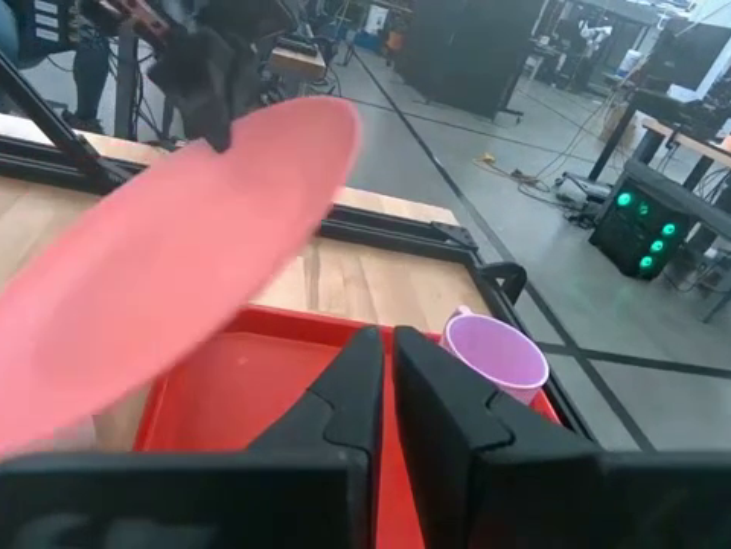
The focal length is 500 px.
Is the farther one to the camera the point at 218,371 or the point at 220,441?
the point at 218,371

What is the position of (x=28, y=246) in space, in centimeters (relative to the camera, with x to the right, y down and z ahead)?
(-33.7, -2.8, 47.5)

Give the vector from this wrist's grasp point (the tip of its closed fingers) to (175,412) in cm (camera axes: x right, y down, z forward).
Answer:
(-14.9, 8.5, 25.5)

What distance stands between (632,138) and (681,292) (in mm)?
1380

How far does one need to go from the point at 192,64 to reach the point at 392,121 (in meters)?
4.801

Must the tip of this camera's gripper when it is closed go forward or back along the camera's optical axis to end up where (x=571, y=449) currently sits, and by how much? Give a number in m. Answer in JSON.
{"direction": "back", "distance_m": 0.051}

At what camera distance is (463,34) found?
505.1cm

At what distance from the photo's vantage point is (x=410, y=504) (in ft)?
1.188

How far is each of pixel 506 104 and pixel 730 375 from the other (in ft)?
11.704

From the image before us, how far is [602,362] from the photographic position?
235.0 cm

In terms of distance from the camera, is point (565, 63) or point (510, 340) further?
point (565, 63)

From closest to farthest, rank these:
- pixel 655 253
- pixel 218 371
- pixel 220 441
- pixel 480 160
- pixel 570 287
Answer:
1. pixel 220 441
2. pixel 218 371
3. pixel 570 287
4. pixel 655 253
5. pixel 480 160

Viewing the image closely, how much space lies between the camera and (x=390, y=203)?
827 mm

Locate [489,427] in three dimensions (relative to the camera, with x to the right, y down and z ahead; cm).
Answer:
(1.6, 2.0, 6.5)

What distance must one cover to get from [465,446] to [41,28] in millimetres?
2277

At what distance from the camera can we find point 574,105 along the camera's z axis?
505.2 centimetres

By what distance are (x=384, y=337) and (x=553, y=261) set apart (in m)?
2.948

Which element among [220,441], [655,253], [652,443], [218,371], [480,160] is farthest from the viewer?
[480,160]

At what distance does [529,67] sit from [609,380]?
152.01 inches

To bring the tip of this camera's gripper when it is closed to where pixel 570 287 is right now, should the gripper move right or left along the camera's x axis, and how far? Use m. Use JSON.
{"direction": "right", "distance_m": 1.196}

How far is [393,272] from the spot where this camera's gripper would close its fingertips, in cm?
54.0

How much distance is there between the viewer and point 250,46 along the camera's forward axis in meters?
0.365

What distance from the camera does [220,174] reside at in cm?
32.2

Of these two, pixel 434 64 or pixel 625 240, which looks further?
pixel 434 64

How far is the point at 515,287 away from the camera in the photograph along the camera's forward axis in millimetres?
690

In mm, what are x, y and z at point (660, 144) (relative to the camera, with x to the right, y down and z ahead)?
(2084, -923, 3556)

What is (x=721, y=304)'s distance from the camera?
3087mm
